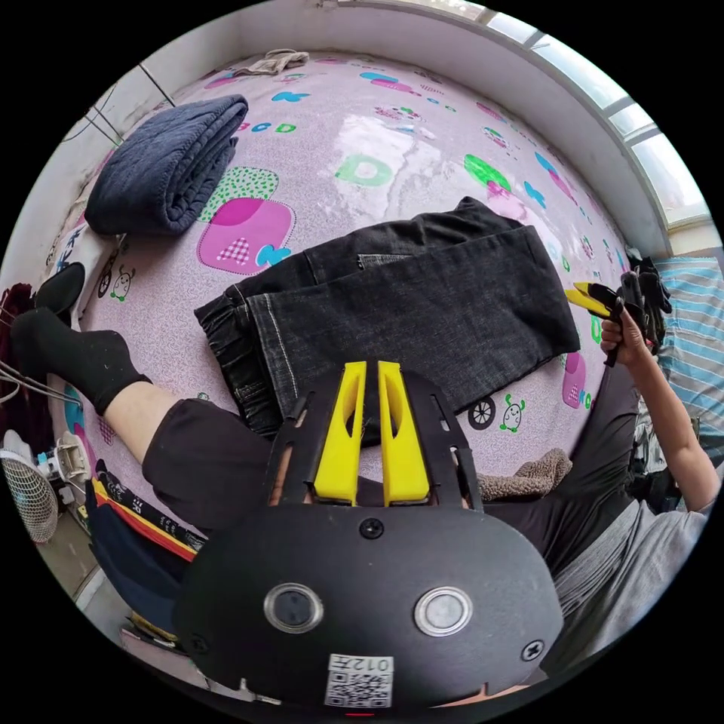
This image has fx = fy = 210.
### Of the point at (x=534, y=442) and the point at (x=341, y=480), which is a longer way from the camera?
The point at (x=534, y=442).

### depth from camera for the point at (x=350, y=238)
20.2 centimeters.

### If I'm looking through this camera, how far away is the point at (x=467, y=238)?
22.3 centimeters.

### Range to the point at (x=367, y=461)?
21.7 centimeters.

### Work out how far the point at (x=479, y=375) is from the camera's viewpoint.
22.0 centimeters.

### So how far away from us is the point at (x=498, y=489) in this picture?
19.9 centimeters.

